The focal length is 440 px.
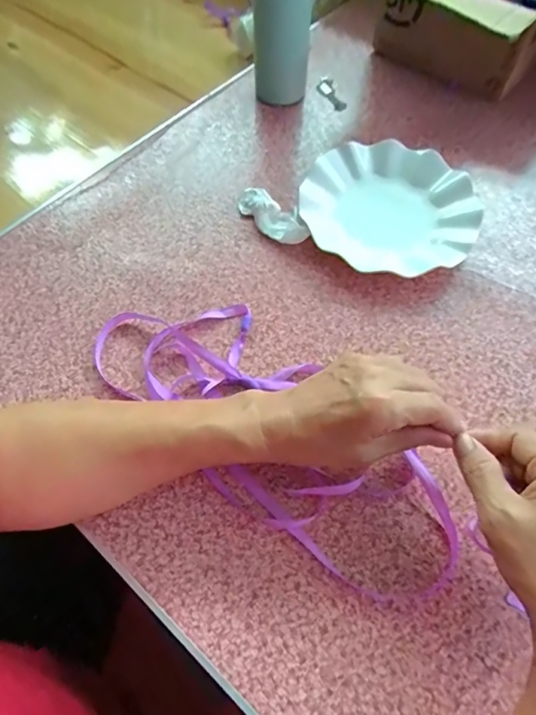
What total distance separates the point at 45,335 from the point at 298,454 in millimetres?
272

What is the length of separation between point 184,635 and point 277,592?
0.070 m

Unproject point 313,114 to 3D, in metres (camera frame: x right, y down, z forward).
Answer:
(0.057, -0.303, 0.547)

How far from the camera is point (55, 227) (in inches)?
18.50

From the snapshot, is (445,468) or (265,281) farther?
(265,281)

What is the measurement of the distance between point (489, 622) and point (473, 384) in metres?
0.183

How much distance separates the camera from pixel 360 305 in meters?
0.428

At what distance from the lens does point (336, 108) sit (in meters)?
0.555

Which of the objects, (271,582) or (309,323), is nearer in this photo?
(271,582)

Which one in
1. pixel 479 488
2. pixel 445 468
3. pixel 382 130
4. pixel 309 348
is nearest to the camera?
pixel 479 488

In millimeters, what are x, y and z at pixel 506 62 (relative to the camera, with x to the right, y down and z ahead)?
(285, -353, 526)

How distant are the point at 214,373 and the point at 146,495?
0.117m

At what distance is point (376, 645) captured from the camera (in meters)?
0.301

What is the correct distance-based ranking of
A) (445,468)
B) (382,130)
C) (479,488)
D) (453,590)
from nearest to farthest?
(479,488) < (453,590) < (445,468) < (382,130)

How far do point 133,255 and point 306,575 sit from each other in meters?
0.341

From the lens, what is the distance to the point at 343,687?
11.38 inches

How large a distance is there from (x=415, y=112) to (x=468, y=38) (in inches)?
3.77

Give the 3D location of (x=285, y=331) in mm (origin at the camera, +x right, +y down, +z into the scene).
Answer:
(17, -25, 415)

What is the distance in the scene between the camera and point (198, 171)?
508 millimetres

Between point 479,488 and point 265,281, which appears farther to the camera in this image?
point 265,281

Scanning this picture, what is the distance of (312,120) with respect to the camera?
21.40 inches

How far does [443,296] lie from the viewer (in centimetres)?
43.1

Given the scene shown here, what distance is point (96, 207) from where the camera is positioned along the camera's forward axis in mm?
486
